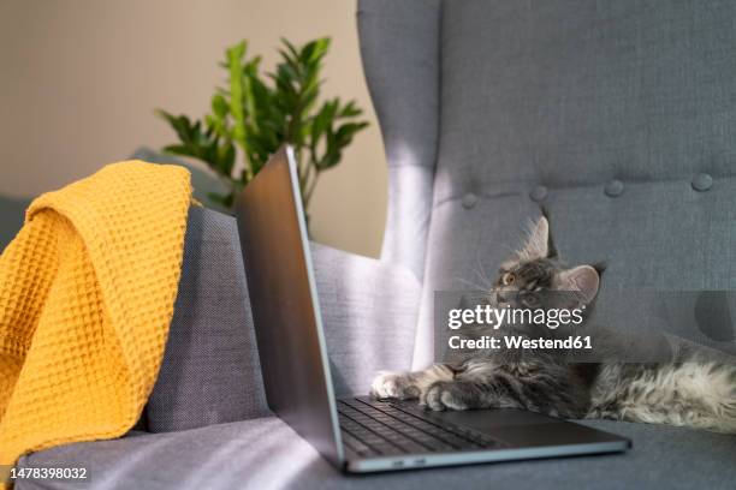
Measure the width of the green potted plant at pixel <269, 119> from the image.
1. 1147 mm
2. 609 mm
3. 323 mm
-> 3. 323 mm
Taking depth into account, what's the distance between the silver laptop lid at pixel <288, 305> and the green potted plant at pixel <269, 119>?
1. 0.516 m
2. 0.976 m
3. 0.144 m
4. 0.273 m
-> 2. 0.976 m
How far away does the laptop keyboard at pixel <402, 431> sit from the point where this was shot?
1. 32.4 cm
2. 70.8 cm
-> 2. 70.8 cm
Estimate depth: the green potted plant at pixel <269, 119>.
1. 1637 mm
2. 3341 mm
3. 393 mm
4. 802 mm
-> 1. 1637 mm
